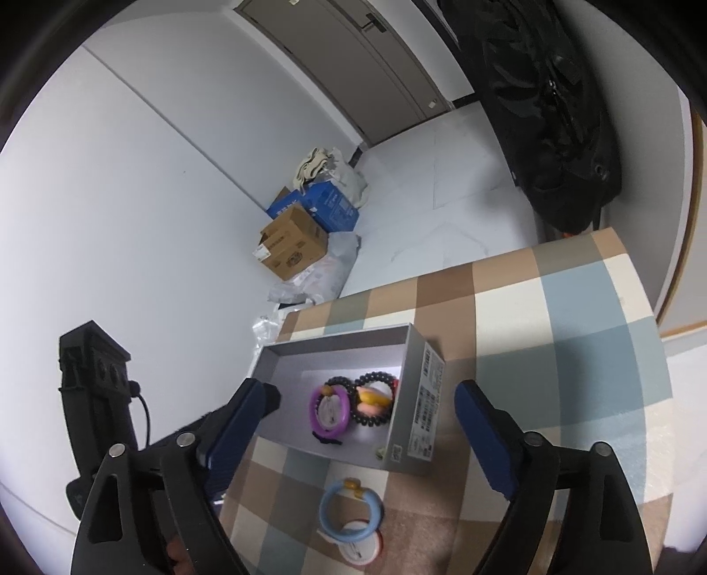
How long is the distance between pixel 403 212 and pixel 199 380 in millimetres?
1143

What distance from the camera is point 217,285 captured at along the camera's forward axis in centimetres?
102.9

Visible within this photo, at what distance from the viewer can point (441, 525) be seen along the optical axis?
134 mm

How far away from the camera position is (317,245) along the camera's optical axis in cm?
110.6

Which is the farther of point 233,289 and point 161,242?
point 233,289

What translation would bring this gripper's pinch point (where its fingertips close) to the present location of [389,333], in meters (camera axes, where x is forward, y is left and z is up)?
(0.064, -0.020, 0.018)

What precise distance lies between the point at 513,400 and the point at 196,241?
3.876ft

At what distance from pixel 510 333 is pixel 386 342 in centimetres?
9.8

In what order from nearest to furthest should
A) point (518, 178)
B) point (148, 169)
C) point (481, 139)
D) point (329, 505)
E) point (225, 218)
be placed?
1. point (329, 505)
2. point (518, 178)
3. point (148, 169)
4. point (225, 218)
5. point (481, 139)

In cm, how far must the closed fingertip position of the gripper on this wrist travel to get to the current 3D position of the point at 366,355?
10.4

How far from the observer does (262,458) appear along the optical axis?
26.9 cm

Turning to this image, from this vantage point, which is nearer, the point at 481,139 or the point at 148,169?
the point at 148,169

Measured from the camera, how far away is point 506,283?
8.47 inches

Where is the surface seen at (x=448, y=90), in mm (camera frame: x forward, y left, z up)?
(1589, -703, 1734)

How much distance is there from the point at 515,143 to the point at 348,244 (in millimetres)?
950

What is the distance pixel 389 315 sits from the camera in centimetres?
28.5

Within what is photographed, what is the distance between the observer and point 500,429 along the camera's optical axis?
0.07 m

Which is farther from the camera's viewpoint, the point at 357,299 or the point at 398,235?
the point at 398,235

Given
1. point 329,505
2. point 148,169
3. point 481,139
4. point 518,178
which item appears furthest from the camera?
point 481,139

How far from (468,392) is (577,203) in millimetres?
355

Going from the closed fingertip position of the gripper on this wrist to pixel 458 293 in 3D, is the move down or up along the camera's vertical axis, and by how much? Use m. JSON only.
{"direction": "up", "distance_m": 0.050}

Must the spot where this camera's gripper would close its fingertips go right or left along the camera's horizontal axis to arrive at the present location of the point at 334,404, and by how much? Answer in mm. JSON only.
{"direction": "left", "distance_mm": 26}

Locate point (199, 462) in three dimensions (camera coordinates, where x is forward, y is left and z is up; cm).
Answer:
(5.9, 4.6, -4.4)

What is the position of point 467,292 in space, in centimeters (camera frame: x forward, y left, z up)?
(23.8, -9.8, 1.4)

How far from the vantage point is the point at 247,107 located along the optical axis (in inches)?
49.07

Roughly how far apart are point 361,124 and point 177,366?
2301 millimetres

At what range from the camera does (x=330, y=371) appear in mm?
285
